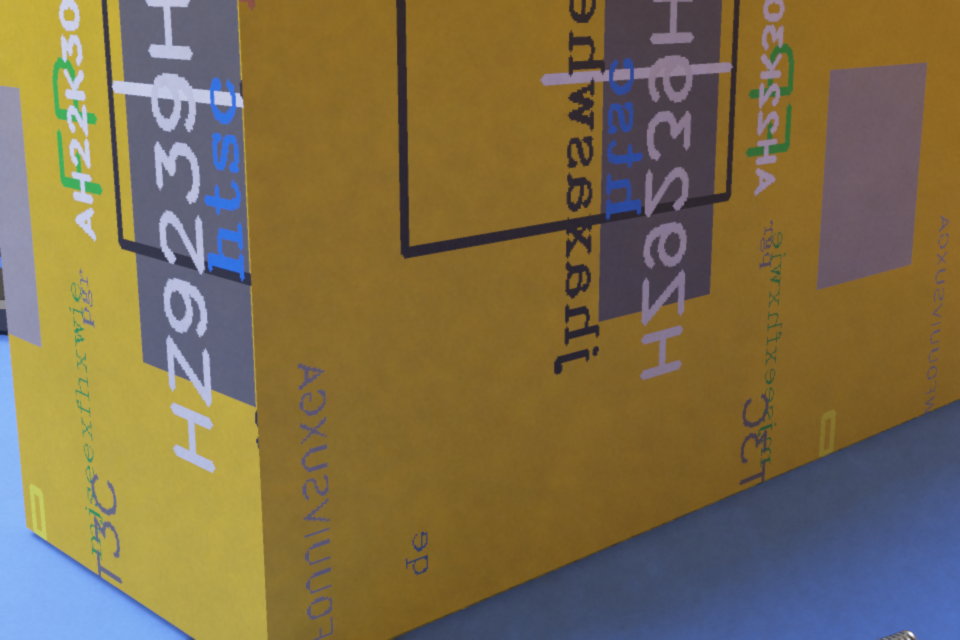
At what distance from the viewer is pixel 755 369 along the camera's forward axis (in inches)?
7.80

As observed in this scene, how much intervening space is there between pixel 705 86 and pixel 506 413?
53 millimetres

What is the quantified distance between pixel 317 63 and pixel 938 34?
126mm

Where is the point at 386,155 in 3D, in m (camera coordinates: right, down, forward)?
(-0.010, -0.018, 0.143)

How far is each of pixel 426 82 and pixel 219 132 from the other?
0.024 metres

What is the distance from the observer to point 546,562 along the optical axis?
173mm

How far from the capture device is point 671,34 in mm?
171

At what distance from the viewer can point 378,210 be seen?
0.470 ft

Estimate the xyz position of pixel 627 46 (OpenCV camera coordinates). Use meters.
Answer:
(0.019, -0.034, 0.166)

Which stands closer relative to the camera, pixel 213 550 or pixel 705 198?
pixel 213 550

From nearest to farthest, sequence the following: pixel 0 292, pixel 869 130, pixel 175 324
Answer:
pixel 175 324 < pixel 869 130 < pixel 0 292

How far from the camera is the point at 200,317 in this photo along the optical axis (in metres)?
0.142

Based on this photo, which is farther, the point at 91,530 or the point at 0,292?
the point at 0,292

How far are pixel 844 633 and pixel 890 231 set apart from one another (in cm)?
8.3

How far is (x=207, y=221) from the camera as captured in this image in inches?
5.43

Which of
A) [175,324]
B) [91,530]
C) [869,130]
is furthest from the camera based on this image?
[869,130]

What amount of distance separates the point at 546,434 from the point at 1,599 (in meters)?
0.072

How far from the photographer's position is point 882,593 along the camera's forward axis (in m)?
0.169

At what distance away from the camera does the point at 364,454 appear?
148 mm

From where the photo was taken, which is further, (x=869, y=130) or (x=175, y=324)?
(x=869, y=130)

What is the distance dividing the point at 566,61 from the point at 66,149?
0.061 m

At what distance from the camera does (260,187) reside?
132mm

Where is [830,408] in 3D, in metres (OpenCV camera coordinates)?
(0.057, 0.014, 0.215)
